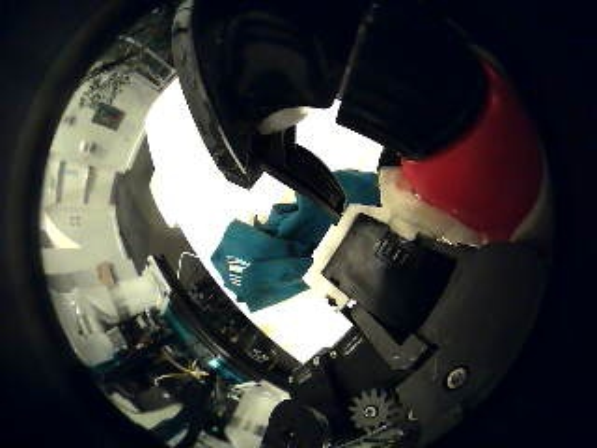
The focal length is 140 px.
**Question:** Is the spot at (230, 185) less than 59 cm away from where the picture was taken?
**Answer:** yep

**Question:** Which object lies further away from the lens, the spot at (178, 178) or the spot at (368, 157)? Use a full sentence.
**Answer:** Of the pair the spot at (178, 178) and the spot at (368, 157), the one farther out is the spot at (178, 178).

**Question:** between the spot at (187, 230) and the spot at (303, 329) which is further from camera
Use a full sentence.
**Answer:** Of the pair the spot at (187, 230) and the spot at (303, 329), the one farther out is the spot at (187, 230).

**Question:** What's the camera depth reading for the spot at (170, 195)? Roughly is fine. Use a full sentence.
**Answer:** The photo places the spot at (170, 195) at a depth of 36 cm.

**Question:** What's the distance from my viewpoint to the spot at (306, 215)? Roughly is fine. Use a full sentence.
**Answer:** The scene depth at the spot at (306, 215) is 22 cm.

